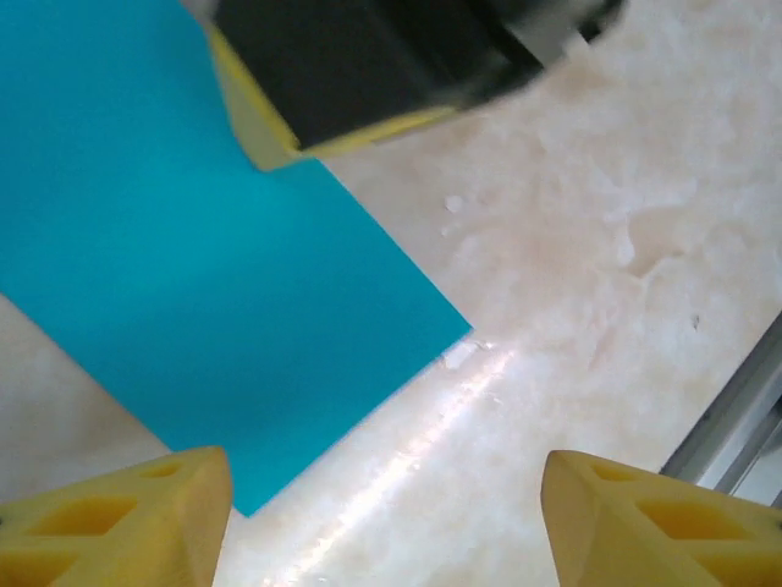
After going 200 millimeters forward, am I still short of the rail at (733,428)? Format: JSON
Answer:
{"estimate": false}
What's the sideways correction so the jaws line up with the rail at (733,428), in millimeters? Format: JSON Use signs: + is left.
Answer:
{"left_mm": -159}
